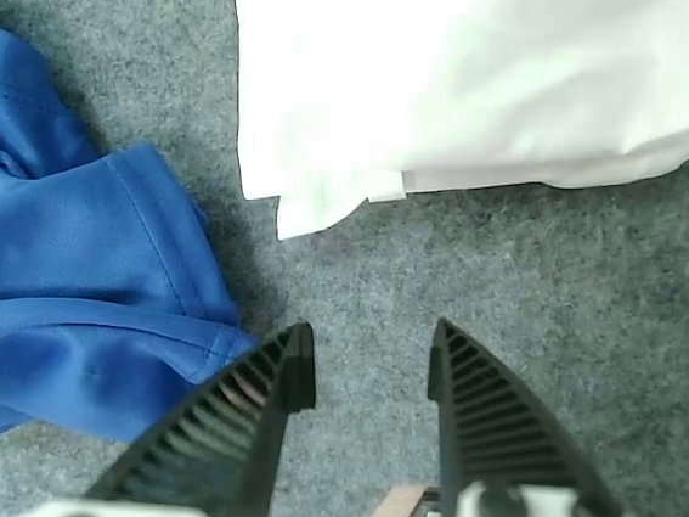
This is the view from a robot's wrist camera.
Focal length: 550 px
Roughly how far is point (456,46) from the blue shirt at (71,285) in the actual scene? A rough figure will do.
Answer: 15 cm
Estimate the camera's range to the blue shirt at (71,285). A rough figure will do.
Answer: 19 cm
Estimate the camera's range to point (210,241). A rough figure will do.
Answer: 22 cm
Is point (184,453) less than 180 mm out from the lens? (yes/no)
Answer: yes
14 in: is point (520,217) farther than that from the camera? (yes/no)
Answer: no
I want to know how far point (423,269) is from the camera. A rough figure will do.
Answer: 21 cm
